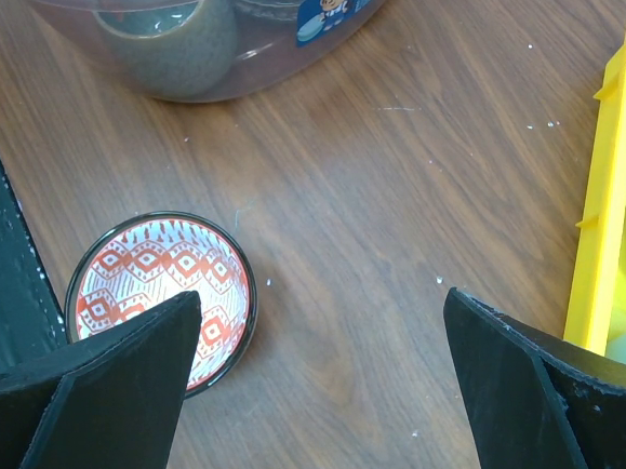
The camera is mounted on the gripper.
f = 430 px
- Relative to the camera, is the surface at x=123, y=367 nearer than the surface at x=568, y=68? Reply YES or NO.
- YES
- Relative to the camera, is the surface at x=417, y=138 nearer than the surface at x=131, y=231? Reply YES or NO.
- NO
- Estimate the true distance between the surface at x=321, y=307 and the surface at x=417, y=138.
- It's about 173 mm.
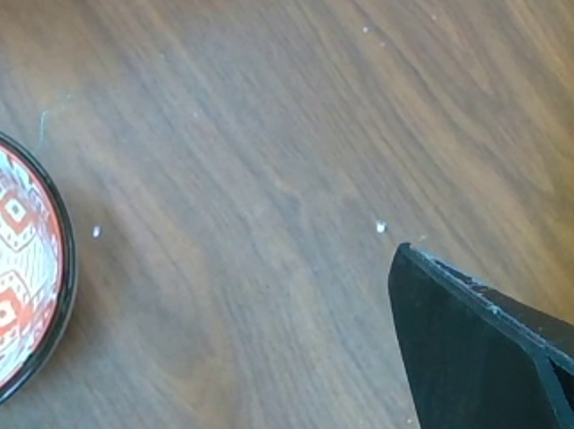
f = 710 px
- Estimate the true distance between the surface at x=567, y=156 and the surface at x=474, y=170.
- It's about 49 mm.
